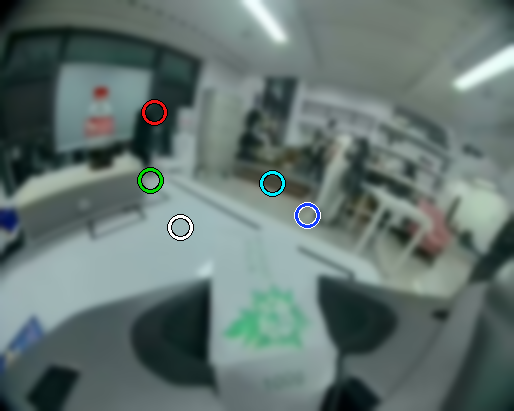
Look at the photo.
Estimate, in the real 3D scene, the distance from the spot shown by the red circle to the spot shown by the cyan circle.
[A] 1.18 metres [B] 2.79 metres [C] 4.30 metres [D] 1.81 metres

B

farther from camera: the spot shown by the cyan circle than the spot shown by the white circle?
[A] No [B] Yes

B

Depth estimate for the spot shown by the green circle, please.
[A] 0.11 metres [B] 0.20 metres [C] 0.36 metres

C

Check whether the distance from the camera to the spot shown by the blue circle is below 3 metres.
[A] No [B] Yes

B

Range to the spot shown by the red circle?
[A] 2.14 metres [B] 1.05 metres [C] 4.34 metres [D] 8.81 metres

A

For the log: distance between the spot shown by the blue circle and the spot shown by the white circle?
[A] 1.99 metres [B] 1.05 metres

A

